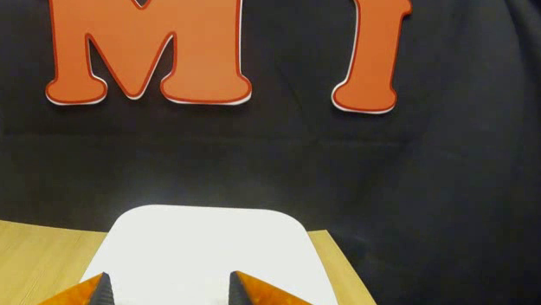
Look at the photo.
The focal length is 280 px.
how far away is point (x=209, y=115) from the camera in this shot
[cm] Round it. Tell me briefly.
The camera is 39cm from point (x=209, y=115).
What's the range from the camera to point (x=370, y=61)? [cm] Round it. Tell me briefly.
Estimated at 41cm.
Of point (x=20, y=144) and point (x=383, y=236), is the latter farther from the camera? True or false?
true
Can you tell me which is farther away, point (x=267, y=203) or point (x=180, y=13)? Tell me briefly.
Point (x=267, y=203) is further away.
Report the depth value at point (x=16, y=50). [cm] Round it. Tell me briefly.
Its depth is about 25cm.
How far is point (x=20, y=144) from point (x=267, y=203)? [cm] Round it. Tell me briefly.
It comes to 47cm.
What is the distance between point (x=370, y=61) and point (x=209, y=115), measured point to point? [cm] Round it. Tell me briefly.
Somewhere around 28cm.
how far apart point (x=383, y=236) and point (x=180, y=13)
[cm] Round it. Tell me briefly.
About 67cm, straight-line.
